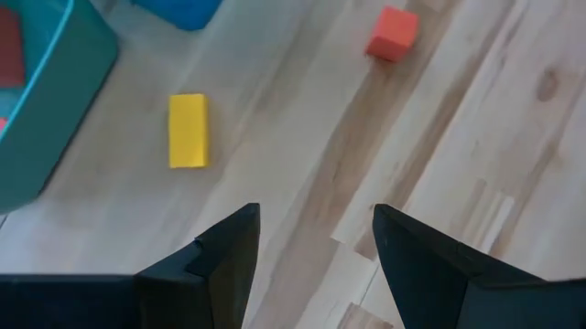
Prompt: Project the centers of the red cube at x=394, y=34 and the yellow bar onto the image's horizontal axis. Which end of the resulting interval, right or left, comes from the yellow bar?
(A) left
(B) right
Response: A

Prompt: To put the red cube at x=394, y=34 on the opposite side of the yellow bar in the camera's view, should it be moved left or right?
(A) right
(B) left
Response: B

